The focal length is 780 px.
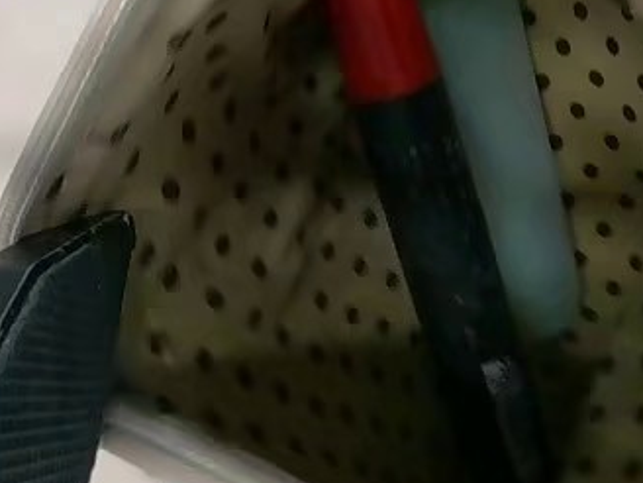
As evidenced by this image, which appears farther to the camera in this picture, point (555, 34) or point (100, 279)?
point (555, 34)

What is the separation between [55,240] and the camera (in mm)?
81

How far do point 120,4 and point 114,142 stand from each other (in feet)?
0.07

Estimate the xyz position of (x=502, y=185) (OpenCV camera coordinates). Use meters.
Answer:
(0.031, -0.010, 0.132)

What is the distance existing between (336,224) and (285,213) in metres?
0.01

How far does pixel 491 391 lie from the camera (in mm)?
133

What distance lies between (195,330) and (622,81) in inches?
3.18

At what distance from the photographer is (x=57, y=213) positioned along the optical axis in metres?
0.09

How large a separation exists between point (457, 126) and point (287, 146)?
0.098 feet

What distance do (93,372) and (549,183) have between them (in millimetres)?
85

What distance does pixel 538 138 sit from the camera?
13.3cm

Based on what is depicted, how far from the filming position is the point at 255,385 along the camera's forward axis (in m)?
0.13

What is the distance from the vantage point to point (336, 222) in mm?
142

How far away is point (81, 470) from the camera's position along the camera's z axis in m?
0.08

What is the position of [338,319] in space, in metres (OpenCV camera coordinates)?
(0.003, 0.014, 0.142)

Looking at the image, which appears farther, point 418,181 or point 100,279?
point 418,181

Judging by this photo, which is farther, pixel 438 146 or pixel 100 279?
pixel 438 146

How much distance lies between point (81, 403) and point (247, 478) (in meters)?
0.03

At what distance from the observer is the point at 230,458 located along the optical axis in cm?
9.7

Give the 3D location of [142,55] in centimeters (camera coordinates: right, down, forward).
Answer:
(-1.9, -2.0, 8.2)

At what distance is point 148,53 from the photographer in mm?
82
